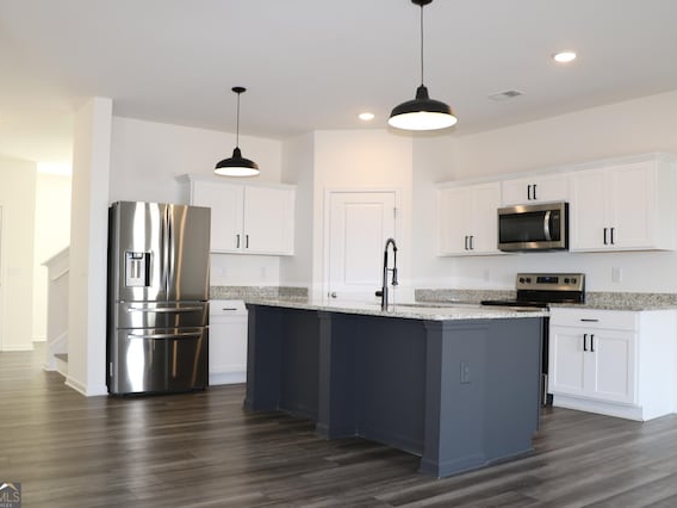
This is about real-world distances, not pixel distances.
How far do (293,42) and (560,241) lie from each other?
10.4ft

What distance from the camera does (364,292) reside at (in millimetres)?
7311

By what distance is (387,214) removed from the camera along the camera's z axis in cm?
732

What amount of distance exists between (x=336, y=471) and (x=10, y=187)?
7.90m

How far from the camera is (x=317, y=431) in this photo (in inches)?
183

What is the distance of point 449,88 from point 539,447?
122 inches

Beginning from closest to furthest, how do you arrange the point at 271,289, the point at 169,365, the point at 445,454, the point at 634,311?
the point at 445,454
the point at 634,311
the point at 169,365
the point at 271,289

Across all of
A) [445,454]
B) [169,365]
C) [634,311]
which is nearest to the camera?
[445,454]

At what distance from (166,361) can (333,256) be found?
220cm

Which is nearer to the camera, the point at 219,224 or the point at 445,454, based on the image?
the point at 445,454

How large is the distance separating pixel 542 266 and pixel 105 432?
4.42 meters

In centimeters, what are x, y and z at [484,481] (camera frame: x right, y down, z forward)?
(82, 127, 366)

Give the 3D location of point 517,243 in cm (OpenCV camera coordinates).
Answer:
(179, -10, 654)

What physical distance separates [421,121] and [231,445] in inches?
96.1

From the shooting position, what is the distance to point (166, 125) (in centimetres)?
723

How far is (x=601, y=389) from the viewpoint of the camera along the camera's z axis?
5.56 metres

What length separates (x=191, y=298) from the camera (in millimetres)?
6486

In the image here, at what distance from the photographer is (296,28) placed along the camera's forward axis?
4449 mm

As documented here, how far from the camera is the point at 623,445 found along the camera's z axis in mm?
4545

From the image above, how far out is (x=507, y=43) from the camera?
4.68 meters

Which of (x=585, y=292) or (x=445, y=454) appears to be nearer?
(x=445, y=454)

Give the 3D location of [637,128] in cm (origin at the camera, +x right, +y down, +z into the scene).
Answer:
(271, -114, 597)
